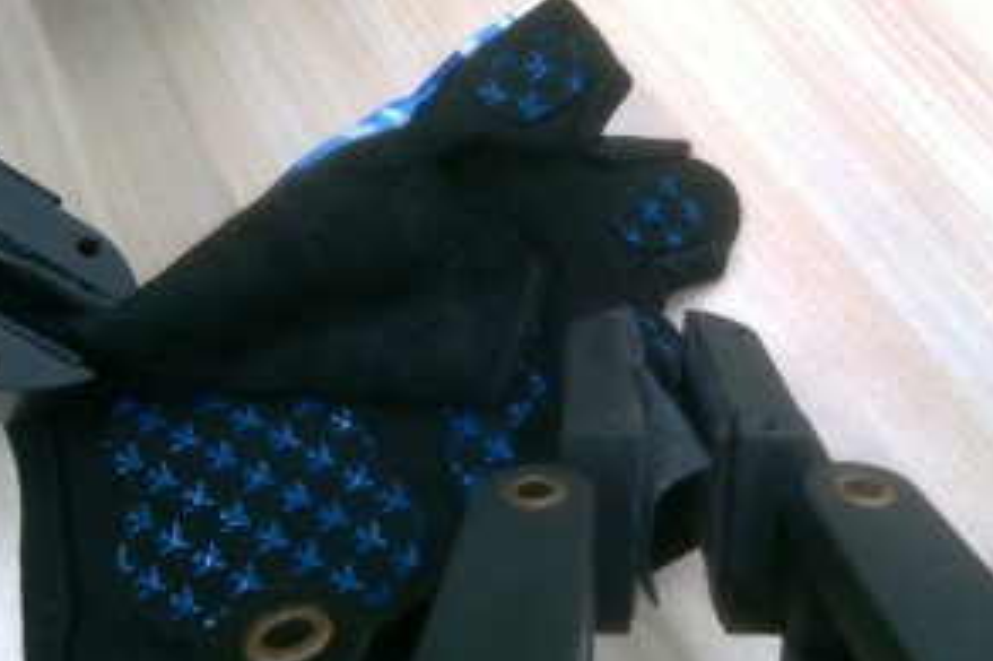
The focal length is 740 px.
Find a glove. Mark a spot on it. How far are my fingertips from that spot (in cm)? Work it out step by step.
Where the fingertips would meet: pixel (643, 365), depth ~ 11.2 cm
Glove: pixel (330, 364), depth ~ 11.4 cm
Forward = object depth - fingertip depth = 11.4 - 11.2 = 0.2 cm
Right of the fingertips ~ -4.8 cm
Down from the fingertips ~ 0.0 cm
Straight-line distance = sqrt(forward**2 + right**2 + down**2) = sqrt(0.2**2 + (-4.8)**2 + 0.0**2) = 4.8 cm
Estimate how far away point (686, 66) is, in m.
0.153
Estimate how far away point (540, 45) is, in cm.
12.3
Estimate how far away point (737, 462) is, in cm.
7.3
